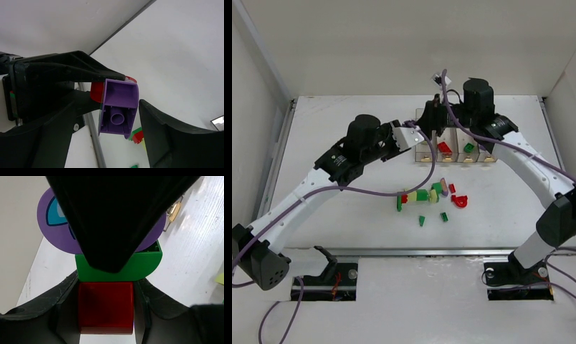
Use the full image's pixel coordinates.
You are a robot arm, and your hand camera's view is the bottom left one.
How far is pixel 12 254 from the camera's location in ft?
1.866

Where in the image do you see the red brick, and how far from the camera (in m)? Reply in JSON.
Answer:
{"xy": [107, 296], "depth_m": 0.116}

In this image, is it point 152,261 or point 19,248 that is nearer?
point 152,261

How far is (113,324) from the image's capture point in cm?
11.4

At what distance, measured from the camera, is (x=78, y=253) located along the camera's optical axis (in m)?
0.107

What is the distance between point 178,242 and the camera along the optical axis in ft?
1.287

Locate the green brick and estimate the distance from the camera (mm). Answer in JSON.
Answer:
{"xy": [147, 261], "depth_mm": 109}

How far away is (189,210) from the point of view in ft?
1.264

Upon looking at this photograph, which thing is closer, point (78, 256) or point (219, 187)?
point (78, 256)

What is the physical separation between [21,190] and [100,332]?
0.499m

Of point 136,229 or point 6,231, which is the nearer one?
point 136,229

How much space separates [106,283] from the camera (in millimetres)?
117

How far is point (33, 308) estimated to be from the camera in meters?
0.078

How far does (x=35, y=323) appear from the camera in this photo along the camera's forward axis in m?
0.059

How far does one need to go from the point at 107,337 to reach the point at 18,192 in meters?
0.417

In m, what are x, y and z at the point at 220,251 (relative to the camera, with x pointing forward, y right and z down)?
(0.350, 0.192, -0.015)

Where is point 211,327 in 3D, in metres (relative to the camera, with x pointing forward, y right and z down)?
(0.031, 0.016, 0.011)

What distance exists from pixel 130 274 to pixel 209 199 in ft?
1.080

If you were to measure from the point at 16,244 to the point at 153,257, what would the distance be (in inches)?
21.39
